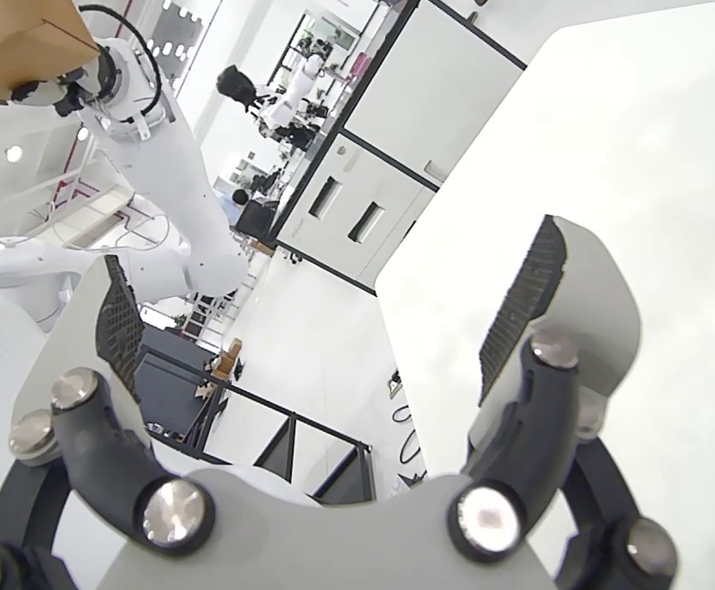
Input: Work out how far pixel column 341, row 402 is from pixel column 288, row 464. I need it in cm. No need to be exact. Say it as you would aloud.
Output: Eighty centimetres
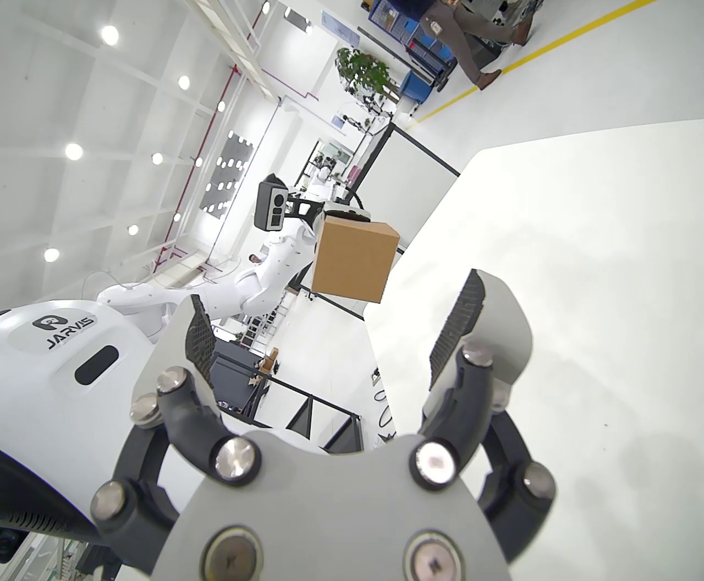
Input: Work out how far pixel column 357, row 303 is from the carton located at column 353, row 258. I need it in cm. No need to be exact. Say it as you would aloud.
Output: Ninety-four centimetres
